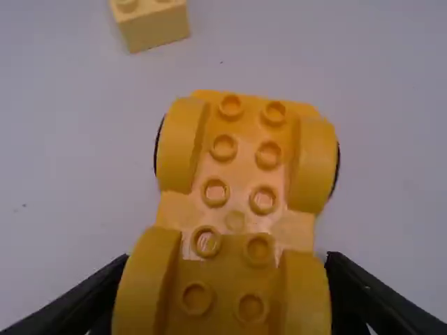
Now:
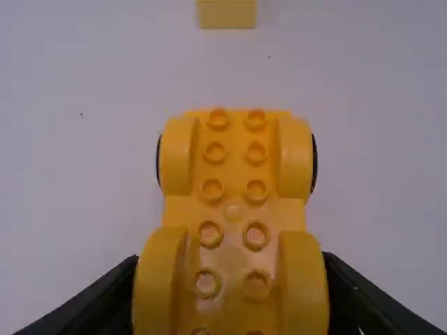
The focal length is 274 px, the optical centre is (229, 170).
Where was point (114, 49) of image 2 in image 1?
[34, 108]
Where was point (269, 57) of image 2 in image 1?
[220, 62]
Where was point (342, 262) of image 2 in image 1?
on the gripper
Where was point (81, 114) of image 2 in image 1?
[25, 202]
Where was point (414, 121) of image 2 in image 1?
[385, 82]
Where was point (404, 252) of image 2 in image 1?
[434, 212]
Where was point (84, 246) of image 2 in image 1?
out of view
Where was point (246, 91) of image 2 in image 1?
hidden
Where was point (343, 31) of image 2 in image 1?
[281, 13]
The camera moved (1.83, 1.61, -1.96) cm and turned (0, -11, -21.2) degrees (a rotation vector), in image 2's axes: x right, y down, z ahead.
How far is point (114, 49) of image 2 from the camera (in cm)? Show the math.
Match in image 1: (34, 108)
Lens distortion: small
With the camera's turn undone = (34, 108) rotated by (0, 11, 21.2) degrees = (134, 63)
Shift in x = 134 - 114 = 20 px
Pixels from centre = 134 - 229 = -95 px
Depth = (focal length * move right - pixels from centre * move ahead) / shift = (274 * 1.83 - (-95) * (-1.96)) / 20 = (501.42 - 186.2) / 20 = 315.22 / 20 = 15.8 cm
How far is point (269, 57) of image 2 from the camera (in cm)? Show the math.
Match in image 1: (220, 62)
Lens distortion: small
With the camera's turn undone = (220, 62) rotated by (0, 11, 21.2) degrees = (313, 73)
Shift in x = 313 - 269 = 44 px
Pixels from centre = 313 - 229 = 84 px
Depth = (focal length * move right - pixels from centre * move ahead) / shift = (274 * 1.83 - 84 * (-1.96)) / 44 = (501.42 - (-164.64)) / 44 = 666.06 / 44 = 15.1 cm
